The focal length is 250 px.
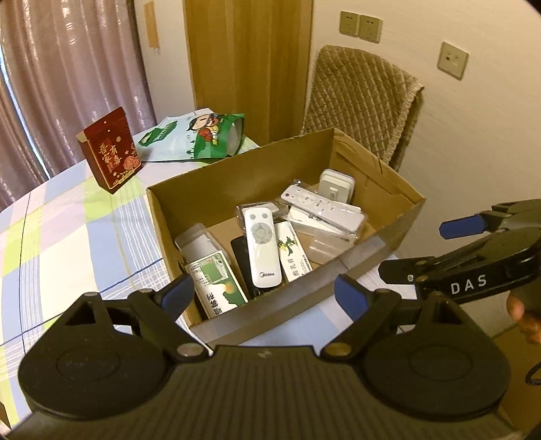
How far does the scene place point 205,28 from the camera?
0.576m

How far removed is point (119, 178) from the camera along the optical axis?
492 millimetres

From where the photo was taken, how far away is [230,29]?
2.032 feet

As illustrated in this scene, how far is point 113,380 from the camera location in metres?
0.042

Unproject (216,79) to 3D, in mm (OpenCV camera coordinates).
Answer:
(-156, -440, 717)

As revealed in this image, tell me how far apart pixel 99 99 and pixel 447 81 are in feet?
5.348

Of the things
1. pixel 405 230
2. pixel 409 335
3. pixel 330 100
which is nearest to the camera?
pixel 409 335

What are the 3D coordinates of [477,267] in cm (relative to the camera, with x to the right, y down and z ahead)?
(11.4, 2.7, 9.7)

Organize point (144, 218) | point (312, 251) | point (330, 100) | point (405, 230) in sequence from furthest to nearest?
point (330, 100), point (144, 218), point (312, 251), point (405, 230)

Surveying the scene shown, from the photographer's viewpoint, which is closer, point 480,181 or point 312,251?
point 312,251

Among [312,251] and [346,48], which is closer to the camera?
[312,251]

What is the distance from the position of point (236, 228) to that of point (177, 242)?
0.104 metres

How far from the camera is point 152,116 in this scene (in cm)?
139.3

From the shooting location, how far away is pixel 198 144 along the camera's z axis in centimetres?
53.2

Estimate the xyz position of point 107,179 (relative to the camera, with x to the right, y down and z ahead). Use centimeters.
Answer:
(-33.9, -7.9, 46.3)

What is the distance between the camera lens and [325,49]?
0.734 meters

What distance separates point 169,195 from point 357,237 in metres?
0.292

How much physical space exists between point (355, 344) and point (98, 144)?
0.531 m

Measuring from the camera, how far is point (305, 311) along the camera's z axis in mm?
332

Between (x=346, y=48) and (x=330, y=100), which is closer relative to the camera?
(x=346, y=48)

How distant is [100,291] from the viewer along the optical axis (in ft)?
1.130

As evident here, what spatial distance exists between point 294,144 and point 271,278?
8.43 inches

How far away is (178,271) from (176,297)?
165 millimetres
